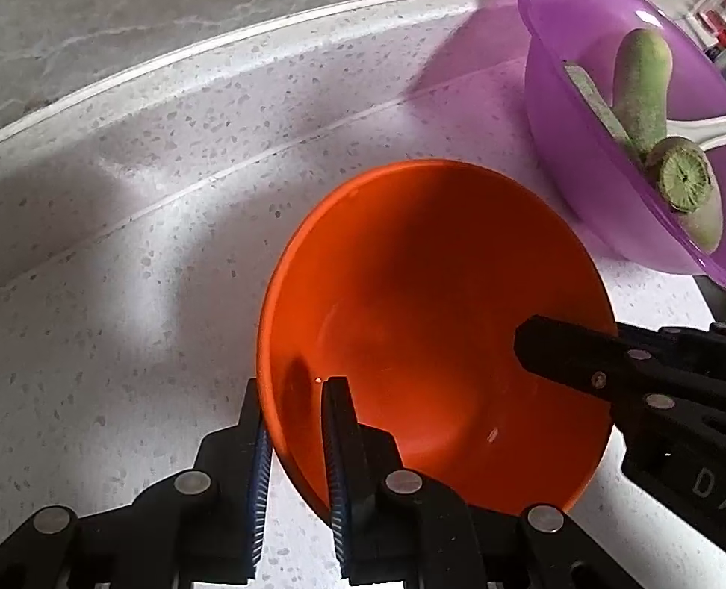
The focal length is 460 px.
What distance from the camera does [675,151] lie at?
17.7cm

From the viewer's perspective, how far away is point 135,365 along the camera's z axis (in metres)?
0.164

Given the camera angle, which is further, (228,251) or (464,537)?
(228,251)

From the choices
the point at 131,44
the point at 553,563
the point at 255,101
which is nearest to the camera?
the point at 553,563

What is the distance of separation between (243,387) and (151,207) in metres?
0.089

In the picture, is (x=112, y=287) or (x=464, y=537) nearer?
(x=464, y=537)

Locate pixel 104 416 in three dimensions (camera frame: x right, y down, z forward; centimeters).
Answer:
(-9.9, 4.8, 15.3)

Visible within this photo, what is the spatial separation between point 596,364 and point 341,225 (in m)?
0.092

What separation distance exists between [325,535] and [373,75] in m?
0.214

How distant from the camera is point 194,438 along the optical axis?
160 millimetres

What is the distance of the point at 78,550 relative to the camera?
57 mm

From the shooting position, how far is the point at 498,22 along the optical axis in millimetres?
235

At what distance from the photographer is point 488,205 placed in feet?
0.517

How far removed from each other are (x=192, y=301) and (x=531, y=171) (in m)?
0.210

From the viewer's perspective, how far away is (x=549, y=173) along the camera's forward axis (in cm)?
26.1

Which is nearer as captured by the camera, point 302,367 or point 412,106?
point 302,367

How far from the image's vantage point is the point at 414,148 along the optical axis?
244mm

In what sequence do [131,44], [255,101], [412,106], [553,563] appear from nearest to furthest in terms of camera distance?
[553,563]
[131,44]
[255,101]
[412,106]

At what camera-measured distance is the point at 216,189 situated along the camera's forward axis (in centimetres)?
19.8

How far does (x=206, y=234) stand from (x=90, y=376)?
7.9 cm

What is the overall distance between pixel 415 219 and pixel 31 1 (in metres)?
0.145

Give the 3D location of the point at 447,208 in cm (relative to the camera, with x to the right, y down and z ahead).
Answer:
(3.0, -3.0, 15.8)

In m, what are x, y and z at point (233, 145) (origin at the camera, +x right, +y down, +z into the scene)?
(-0.057, -0.067, 0.192)
